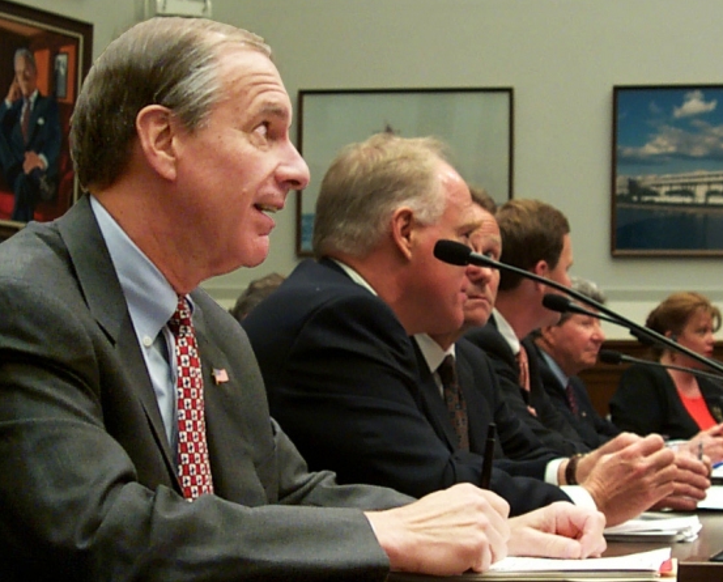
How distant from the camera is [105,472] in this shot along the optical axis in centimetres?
248

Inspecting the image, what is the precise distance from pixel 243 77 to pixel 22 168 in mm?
10112

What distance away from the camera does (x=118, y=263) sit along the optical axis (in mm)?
3037

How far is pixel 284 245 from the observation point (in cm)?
1636

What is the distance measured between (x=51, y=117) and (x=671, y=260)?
4.82 m

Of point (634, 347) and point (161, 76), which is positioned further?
point (634, 347)

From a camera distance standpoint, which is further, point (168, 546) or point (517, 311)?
point (517, 311)

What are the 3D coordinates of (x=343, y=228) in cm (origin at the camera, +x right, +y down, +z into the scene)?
(-4, -15, 507)

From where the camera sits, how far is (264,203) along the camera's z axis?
323 cm

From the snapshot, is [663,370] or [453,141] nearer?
[663,370]

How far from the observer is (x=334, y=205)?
509cm

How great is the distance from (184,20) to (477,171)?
1288 cm

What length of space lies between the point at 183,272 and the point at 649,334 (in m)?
1.19

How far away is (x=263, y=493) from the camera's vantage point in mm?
3229

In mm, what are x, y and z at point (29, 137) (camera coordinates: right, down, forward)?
(-2019, -930, 13191)

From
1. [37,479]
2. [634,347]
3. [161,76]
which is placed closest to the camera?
[37,479]

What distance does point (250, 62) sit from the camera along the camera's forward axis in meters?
3.23

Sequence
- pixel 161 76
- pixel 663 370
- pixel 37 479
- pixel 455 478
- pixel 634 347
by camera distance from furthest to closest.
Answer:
pixel 634 347 > pixel 663 370 > pixel 455 478 > pixel 161 76 > pixel 37 479

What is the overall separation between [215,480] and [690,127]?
1295cm

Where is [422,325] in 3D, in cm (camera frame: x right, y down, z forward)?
(14, 8, 512)

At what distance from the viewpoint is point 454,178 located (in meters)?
5.19

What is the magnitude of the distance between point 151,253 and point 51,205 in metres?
10.4

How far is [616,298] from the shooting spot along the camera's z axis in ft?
51.5
